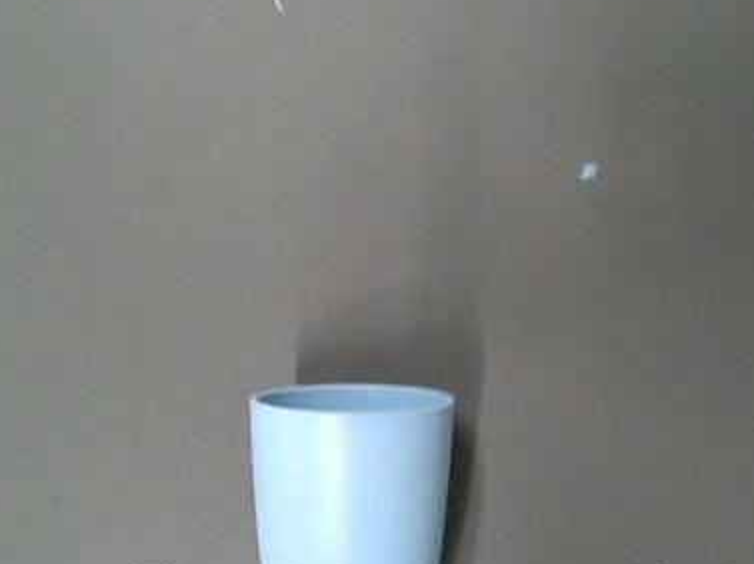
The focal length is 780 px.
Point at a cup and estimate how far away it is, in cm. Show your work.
Pixel: (351, 529)
Opposite edges: (259, 539), (443, 539)
Span in the image = 443 - 259 = 184 px
Physical span ≈ 6.8 cm
Depth = focal length × physical span / span in the image = 780 × 6.8 / 184 = 28.8 cm
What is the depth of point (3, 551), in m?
0.33
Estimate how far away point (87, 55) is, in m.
0.34
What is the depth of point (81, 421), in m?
0.34
